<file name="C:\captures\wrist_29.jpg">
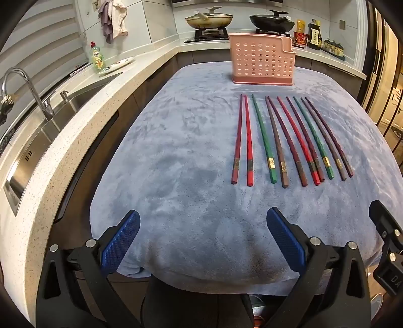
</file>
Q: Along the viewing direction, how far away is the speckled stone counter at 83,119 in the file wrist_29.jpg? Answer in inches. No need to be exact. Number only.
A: 10
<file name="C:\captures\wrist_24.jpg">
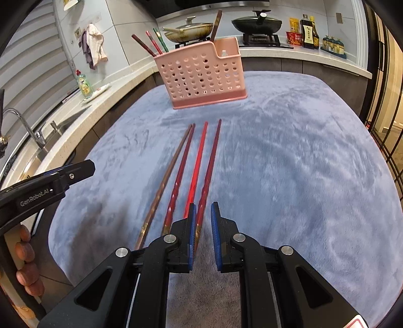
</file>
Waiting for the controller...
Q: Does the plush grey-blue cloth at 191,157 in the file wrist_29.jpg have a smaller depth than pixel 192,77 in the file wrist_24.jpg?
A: Yep.
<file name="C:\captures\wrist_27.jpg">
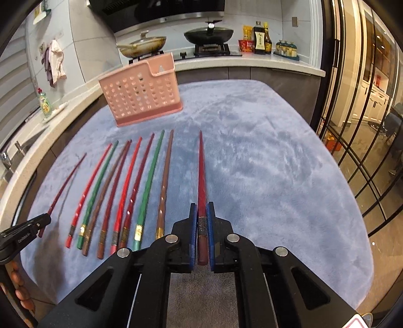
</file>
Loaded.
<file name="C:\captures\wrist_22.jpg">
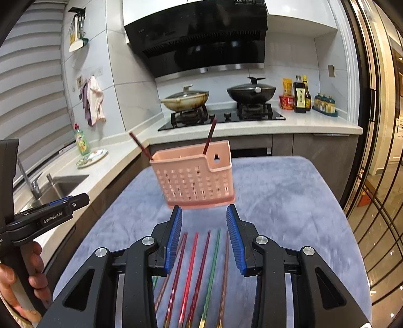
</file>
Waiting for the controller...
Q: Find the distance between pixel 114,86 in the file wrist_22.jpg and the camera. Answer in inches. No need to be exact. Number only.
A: 29
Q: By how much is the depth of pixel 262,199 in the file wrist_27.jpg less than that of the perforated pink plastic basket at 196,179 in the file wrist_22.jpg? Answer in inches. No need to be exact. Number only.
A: 7
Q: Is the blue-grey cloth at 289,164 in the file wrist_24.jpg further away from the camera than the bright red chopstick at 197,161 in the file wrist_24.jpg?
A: Nope.
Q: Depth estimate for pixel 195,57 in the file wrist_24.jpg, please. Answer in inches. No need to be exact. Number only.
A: 10
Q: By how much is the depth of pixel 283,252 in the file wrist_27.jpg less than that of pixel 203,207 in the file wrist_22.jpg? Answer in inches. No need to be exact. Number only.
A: 13
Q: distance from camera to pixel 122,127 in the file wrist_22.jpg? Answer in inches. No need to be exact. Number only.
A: 34
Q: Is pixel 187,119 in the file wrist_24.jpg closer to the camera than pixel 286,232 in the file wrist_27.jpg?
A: Nope.
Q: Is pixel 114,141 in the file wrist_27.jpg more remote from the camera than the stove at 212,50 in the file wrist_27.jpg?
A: Nope.
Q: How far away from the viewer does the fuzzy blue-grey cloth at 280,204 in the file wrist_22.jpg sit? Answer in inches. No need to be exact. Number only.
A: 14
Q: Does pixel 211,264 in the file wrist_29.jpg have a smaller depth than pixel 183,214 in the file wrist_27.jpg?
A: Yep.
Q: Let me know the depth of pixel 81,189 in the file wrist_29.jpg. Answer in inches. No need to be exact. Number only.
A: 9
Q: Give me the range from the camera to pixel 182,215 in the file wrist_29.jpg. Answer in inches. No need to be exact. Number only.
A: 7
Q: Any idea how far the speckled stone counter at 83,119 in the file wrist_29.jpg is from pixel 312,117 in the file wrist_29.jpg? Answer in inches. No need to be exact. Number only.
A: 20
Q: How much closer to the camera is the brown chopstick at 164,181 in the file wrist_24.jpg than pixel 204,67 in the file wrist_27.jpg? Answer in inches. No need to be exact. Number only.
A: 17
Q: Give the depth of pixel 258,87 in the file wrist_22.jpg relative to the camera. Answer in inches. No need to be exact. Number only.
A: 24
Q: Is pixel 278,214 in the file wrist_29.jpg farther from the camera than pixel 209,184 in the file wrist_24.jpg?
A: Nope.
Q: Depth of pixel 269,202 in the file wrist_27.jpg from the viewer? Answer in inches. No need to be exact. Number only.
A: 7
